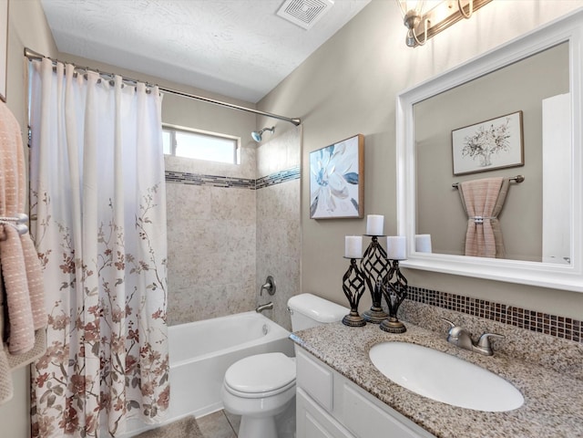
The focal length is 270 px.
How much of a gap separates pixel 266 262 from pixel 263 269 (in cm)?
9

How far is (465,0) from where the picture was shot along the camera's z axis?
1.06m

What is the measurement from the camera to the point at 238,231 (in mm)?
2637

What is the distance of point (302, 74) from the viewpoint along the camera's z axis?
209 cm

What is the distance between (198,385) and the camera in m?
1.79

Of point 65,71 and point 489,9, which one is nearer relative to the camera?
point 489,9

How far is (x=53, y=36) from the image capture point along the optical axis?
180 cm

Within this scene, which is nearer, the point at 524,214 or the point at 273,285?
the point at 524,214

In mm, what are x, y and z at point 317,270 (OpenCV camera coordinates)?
(186, 368, 1898)

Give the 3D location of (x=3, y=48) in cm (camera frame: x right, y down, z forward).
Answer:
(-104, -61, 95)

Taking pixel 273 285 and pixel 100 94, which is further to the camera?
pixel 273 285

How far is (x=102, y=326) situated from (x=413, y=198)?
1811mm

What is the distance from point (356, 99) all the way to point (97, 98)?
1.51 metres

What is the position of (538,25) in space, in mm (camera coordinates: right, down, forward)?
(849, -665, 911)

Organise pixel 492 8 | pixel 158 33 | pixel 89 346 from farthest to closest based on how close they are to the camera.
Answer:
pixel 158 33 > pixel 89 346 > pixel 492 8

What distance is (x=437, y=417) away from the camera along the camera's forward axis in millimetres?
647

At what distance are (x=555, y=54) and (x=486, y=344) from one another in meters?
1.01

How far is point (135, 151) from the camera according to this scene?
162 cm

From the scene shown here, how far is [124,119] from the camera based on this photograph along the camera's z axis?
1.61 m

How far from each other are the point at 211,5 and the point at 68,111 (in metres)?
1.00

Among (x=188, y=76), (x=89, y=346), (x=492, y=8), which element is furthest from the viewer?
(x=188, y=76)

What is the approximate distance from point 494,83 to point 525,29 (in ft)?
0.58

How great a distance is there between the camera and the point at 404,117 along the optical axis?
132cm
